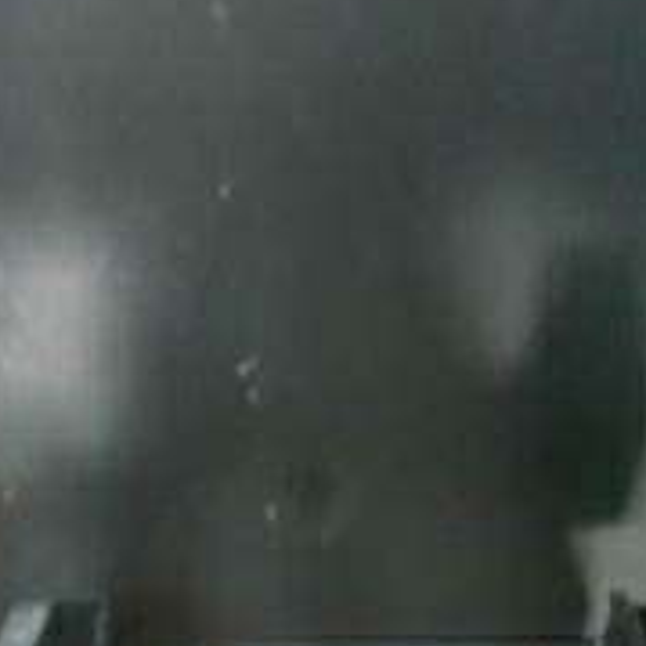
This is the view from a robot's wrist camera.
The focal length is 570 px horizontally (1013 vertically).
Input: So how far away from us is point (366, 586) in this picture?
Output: Roughly 0.087 m
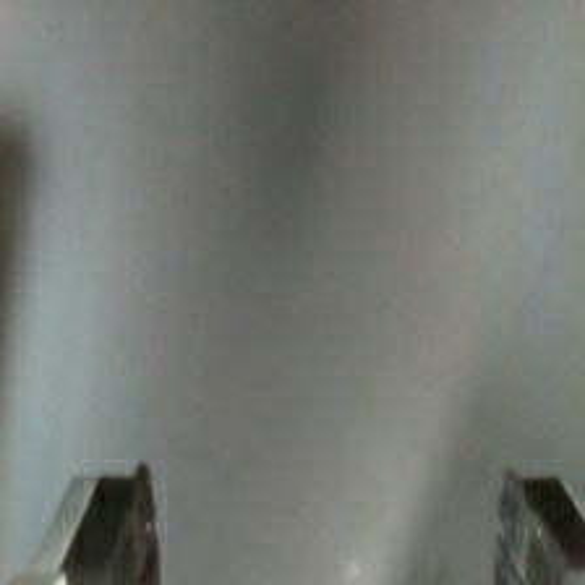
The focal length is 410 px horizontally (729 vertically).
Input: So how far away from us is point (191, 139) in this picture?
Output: Roughly 0.128 m
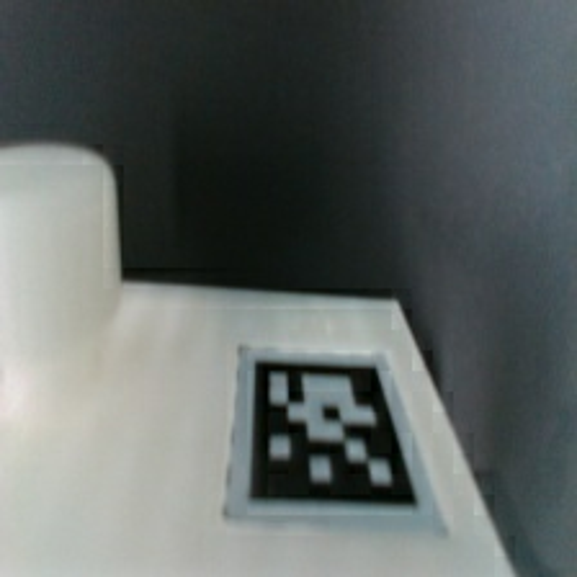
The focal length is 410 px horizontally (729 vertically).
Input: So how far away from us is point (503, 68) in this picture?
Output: Roughly 0.075 m
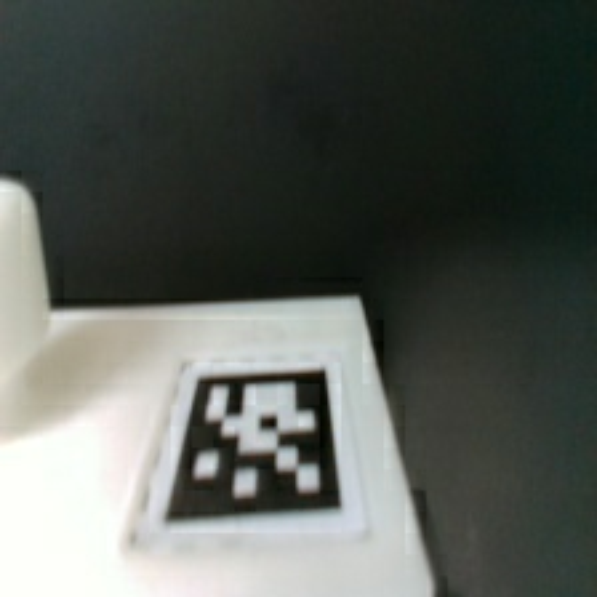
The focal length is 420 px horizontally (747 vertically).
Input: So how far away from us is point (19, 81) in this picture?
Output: Roughly 0.086 m
